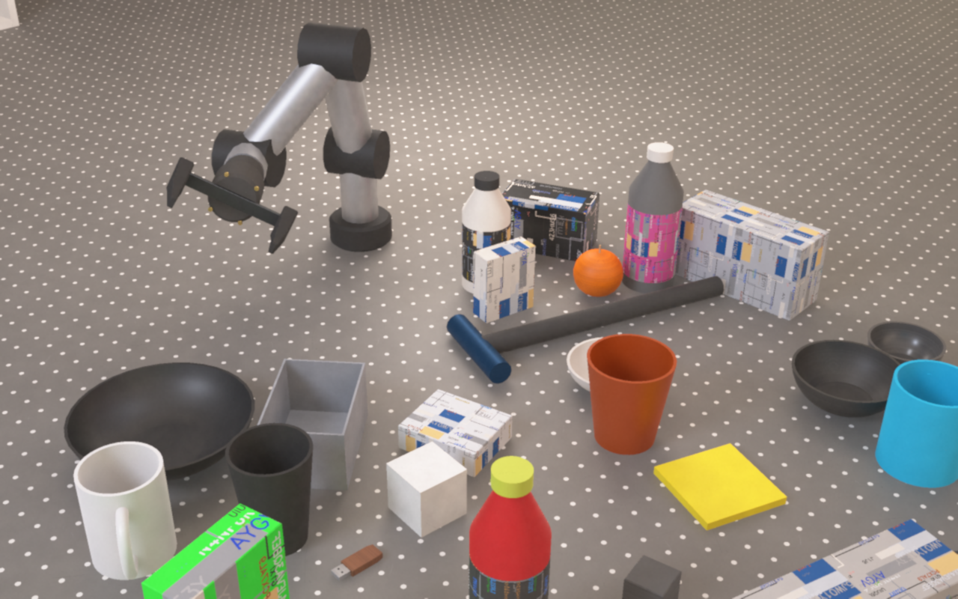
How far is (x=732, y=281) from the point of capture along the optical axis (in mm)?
1363

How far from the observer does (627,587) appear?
2.998 ft

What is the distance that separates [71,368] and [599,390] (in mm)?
582

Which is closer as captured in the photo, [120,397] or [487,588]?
[487,588]

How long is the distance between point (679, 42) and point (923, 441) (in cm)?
136.3

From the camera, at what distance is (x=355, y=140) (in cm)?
139.1

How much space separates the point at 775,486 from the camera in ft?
3.46

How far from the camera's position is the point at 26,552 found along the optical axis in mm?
982

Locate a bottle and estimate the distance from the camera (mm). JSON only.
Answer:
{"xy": [510, 537], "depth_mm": 788}

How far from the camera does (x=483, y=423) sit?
1.10 m

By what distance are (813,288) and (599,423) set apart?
39.8 centimetres

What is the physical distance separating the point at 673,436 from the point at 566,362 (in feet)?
0.54

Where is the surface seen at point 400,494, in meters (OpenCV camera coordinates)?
(-0.071, 0.175, 1.009)

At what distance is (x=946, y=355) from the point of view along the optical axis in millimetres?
1267

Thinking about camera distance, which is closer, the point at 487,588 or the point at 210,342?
the point at 487,588

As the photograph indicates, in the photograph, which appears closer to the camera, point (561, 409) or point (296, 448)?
point (296, 448)

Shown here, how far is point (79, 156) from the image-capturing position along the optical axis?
5.665 feet

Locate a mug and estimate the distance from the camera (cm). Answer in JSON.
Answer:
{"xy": [127, 514], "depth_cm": 91.1}

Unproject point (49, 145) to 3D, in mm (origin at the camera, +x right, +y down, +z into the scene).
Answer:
(-674, -241, 1764)
